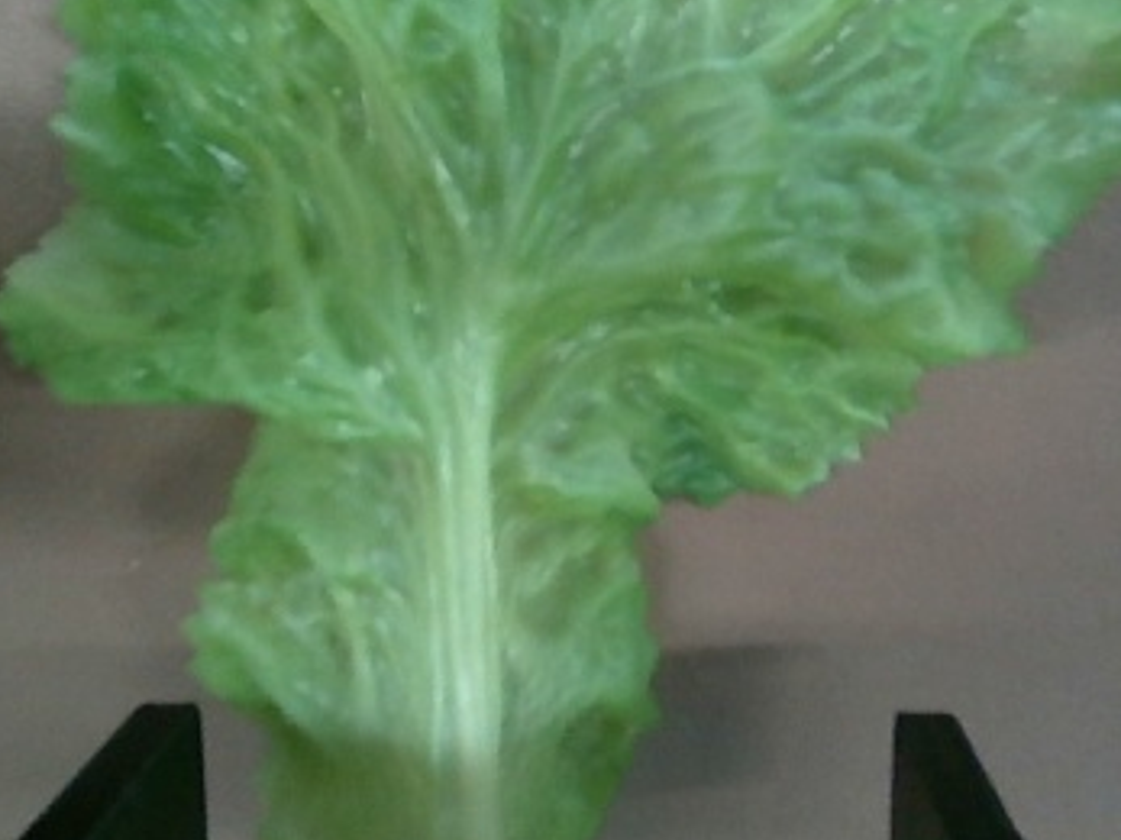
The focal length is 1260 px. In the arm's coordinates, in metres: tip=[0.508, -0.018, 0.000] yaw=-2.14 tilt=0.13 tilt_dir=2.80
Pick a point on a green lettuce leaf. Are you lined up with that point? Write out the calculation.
Green lettuce leaf: at (573, 159)
Going straight down, the gripper lands at: (558, 747)
Gap right in the picture ~ 0.004 m
Gap up in the picture ~ 0.080 m
Picture right, in the arm's axes = (cos(yaw), sin(yaw)) = (cos(-2.14), sin(-2.14)) = (-0.539, -0.842)
Picture up, in the arm's axes = (-sin(yaw), cos(yaw)) = (0.842, -0.539)
Move = gap right * picture right + gap up * picture up = 0.004 * (-0.539, -0.842) + 0.080 * (0.842, -0.539) = (0.065, -0.046) m
New position = tip + move = (0.508, -0.018) + (0.065, -0.046) = (0.573, -0.064) m
Distance to move = sqrt(0.065**2 + (-0.046)**2) = 0.080 m
Lined up (within 0.02 m)? 0.080 >= 0.02, so no
